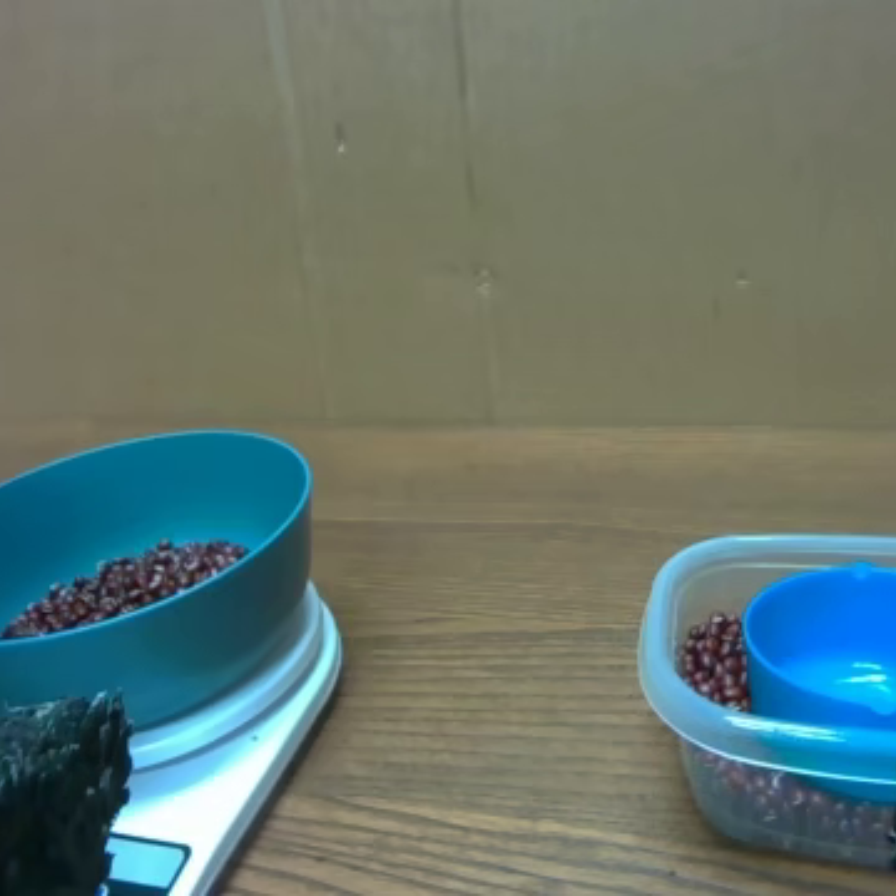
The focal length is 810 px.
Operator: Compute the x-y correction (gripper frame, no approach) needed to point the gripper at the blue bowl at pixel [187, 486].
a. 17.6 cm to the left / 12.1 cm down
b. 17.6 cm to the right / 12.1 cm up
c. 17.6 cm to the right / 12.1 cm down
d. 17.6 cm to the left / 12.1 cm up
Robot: a
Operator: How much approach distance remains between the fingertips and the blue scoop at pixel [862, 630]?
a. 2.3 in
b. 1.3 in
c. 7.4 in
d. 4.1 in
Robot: c
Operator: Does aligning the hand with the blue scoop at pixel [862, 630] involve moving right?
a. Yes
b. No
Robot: a
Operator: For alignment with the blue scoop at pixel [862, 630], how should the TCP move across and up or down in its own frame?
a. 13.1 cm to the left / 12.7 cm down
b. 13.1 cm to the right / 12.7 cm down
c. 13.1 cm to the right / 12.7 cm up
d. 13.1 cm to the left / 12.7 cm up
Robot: b
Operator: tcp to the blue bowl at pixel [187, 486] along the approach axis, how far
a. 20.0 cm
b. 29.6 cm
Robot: b
